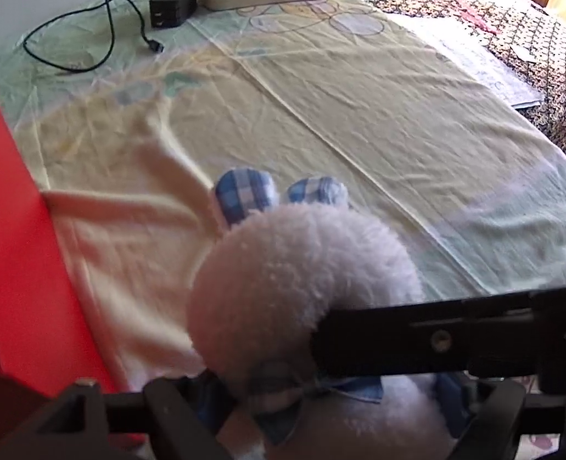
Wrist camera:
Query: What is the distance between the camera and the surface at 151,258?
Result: About 0.254 meters.
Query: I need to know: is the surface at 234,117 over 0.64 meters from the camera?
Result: nope
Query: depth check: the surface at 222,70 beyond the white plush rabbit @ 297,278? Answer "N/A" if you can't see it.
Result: yep
